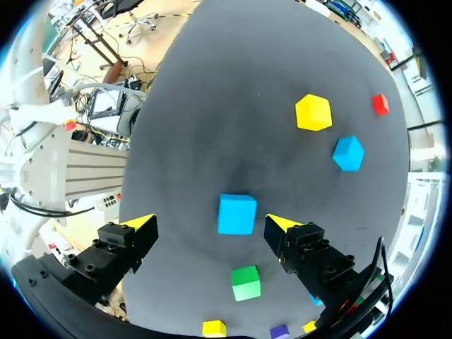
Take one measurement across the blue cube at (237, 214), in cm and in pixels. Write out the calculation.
True size ≈ 3.0 cm
Edges: (218, 213), (255, 215)
Size in the image = √((255 - 218)² + (215 - 213)²) = 37 px
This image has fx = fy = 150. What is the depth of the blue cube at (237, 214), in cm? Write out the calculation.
Depth = focal length × true size / size in the image = 150 × 3.0 / 37 = 12.2 cm
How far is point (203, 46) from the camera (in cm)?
14.7
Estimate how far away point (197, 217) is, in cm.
14.4
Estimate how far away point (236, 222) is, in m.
0.114
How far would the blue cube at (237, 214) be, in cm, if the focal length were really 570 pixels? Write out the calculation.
Depth = focal length × true size / size in the image = 570 × 3.0 / 37 = 46.2 cm
